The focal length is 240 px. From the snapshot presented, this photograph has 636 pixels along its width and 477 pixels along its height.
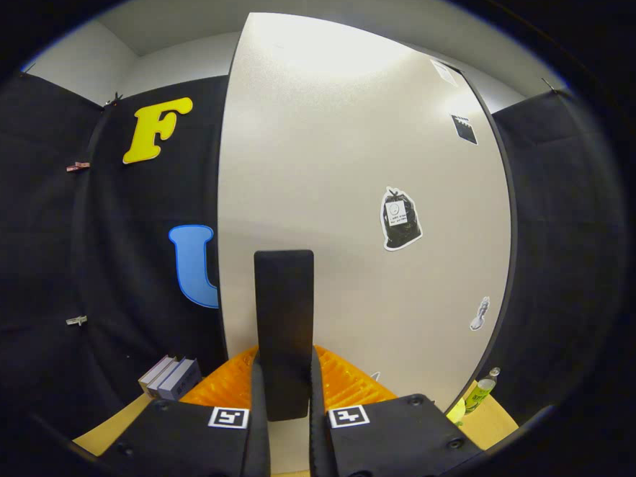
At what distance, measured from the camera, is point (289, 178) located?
0.579ft

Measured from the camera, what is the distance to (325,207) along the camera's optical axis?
186mm

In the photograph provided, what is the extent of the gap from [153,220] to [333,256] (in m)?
0.70

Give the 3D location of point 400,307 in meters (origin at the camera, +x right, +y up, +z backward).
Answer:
(0.081, -0.074, -0.207)

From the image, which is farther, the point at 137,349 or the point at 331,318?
the point at 137,349

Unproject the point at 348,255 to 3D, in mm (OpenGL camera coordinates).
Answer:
(26, -16, -192)

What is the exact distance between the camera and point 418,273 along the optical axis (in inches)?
8.30

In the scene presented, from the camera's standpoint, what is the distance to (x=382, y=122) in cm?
20.0

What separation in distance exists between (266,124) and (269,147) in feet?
0.08

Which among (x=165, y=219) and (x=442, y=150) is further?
(x=165, y=219)

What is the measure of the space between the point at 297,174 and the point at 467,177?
197 mm

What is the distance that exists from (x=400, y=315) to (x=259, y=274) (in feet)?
0.50

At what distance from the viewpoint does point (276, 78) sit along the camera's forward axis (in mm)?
169

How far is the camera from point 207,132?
0.64 metres

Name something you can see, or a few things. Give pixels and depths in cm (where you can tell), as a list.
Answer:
- big off-white cabinet door (356, 194): 19.3 cm
- light wooden floor (112, 430)
- black bag-shaped sticker (402, 219): 20.4 cm
- small green bottle (480, 392)
- tall flat black handle (284, 326): 12.4 cm
- small grey sticker (480, 315)

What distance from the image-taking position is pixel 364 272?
19.6cm

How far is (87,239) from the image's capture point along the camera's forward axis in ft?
1.91
